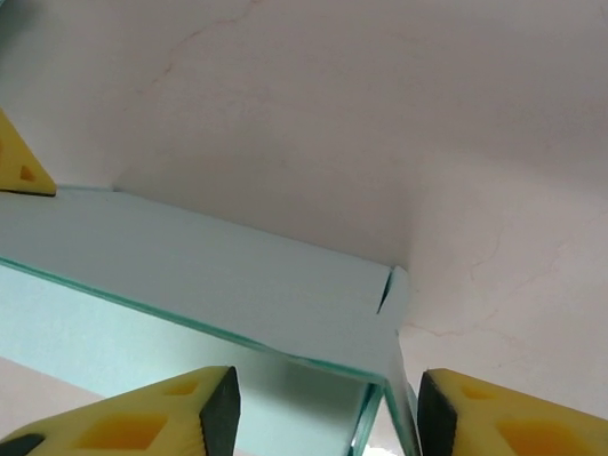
What's the distance to the surface at (268,135) from the camera position? Answer: Roughly 21.3cm.
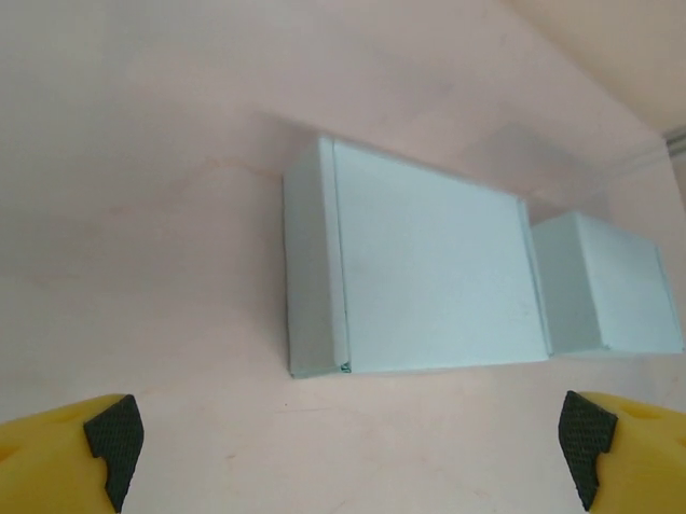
What's the distance to the surface at (207,125) from the camera position? Answer: Roughly 20.1cm.
